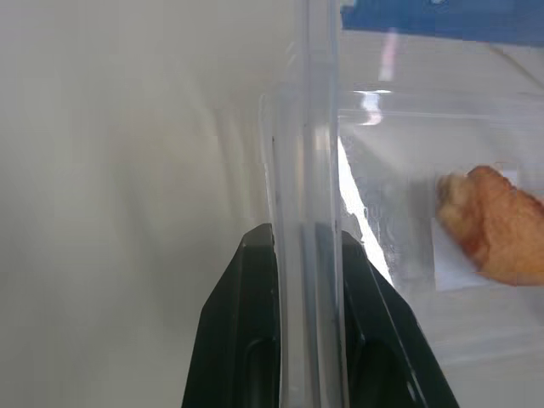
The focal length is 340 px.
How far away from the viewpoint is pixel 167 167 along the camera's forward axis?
0.13m

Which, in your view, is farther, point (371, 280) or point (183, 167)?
point (183, 167)

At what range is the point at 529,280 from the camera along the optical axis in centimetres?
13.2

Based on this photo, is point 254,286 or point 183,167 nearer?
point 254,286

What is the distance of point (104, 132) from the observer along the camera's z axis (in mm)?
130

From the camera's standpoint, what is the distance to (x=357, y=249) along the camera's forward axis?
79mm

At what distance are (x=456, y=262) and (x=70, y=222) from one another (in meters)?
0.15

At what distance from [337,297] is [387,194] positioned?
77mm

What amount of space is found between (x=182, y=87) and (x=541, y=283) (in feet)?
0.56

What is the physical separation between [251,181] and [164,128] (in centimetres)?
4.1

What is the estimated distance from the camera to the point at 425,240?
0.449 feet

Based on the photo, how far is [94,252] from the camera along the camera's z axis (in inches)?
4.66

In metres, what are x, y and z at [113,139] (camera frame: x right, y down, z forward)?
(-0.062, -0.026, 0.130)

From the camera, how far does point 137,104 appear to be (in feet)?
0.45

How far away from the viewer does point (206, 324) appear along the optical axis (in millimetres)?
63

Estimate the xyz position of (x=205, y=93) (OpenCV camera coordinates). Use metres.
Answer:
(-0.028, -0.048, 0.142)

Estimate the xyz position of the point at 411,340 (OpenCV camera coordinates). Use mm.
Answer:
(26, 25, 61)

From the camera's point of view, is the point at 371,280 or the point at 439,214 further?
the point at 439,214

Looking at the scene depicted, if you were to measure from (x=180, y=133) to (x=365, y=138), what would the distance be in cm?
7.6

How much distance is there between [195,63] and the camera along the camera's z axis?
144mm
